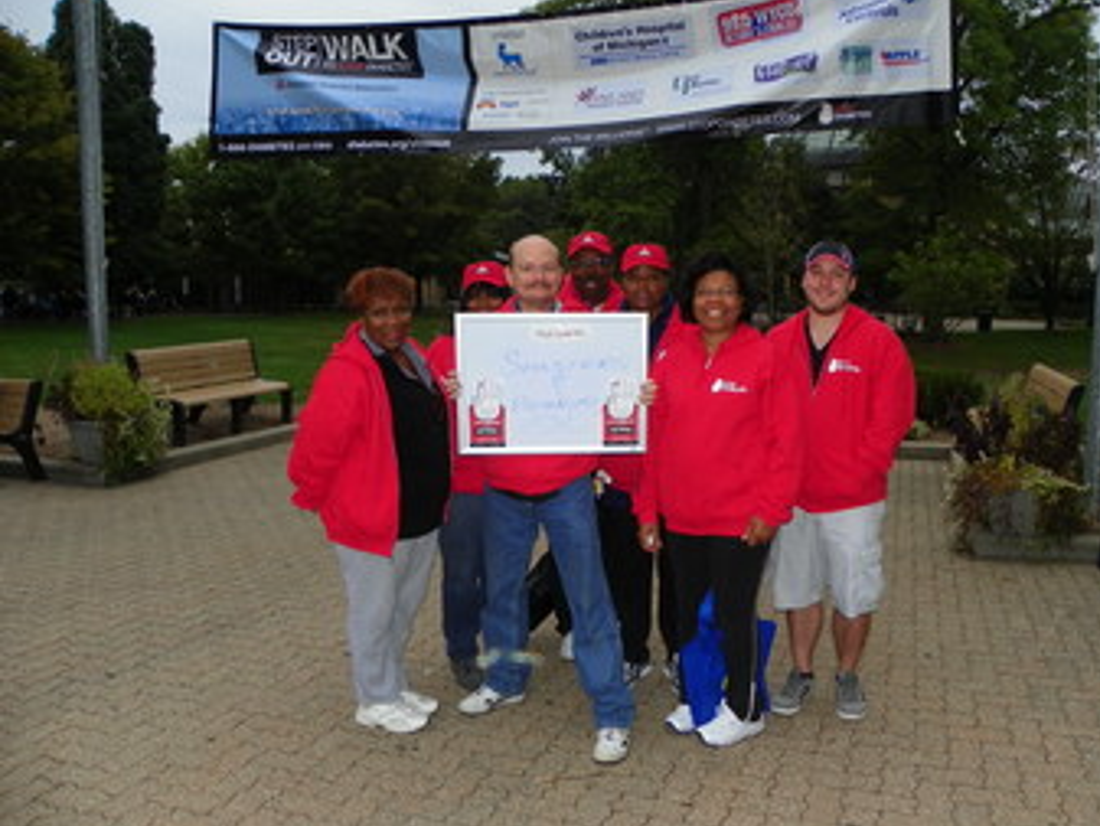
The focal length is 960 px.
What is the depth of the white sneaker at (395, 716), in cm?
345.3
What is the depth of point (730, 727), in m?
3.34
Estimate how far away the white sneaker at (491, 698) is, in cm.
361.7
